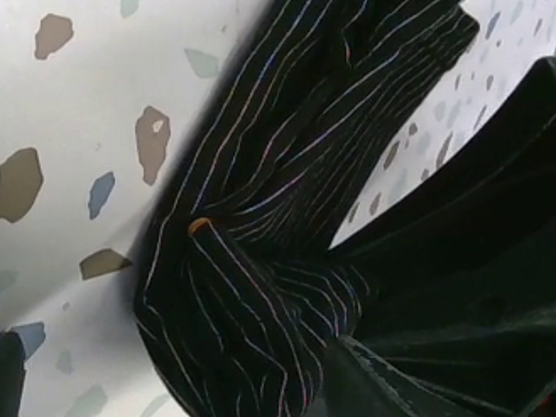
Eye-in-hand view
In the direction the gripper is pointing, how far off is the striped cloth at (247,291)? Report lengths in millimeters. 20 mm
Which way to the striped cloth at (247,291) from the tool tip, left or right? right
